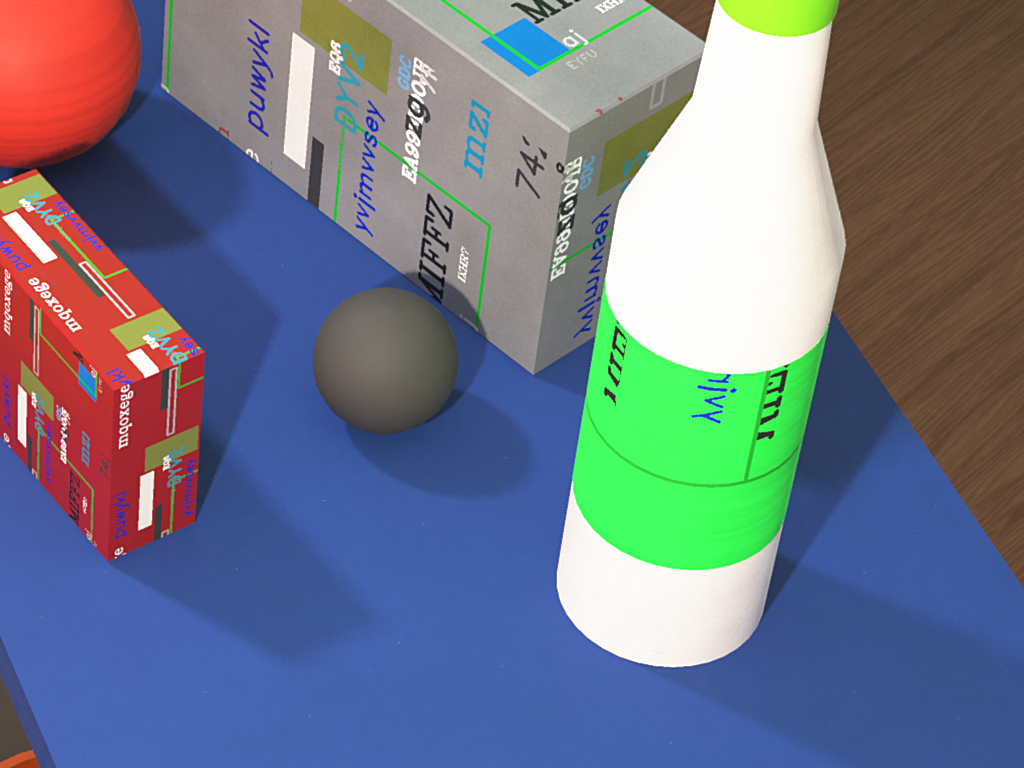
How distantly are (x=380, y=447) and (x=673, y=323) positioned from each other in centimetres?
16.2

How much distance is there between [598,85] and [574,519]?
129mm

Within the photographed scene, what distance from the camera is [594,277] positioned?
1067 mm

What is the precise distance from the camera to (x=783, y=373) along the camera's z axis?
923mm

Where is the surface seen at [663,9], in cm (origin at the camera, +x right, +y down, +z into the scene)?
(12.7, -31.5, 299.0)

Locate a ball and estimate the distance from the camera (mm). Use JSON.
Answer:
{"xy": [385, 360], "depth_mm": 1020}

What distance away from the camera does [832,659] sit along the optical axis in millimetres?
1005

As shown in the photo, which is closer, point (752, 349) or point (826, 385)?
point (752, 349)

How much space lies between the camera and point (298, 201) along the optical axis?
112.0 centimetres

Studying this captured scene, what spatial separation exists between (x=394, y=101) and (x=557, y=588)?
0.16 metres

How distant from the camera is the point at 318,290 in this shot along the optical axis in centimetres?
109.2

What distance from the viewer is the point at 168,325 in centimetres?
97.4

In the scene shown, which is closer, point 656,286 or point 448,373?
point 656,286

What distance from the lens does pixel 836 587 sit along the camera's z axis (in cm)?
102.5

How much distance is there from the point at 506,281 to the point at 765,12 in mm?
225

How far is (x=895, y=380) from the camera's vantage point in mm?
2695

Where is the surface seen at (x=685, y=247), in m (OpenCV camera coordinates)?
(0.044, -0.034, 0.897)

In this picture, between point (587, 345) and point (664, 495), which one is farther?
point (587, 345)
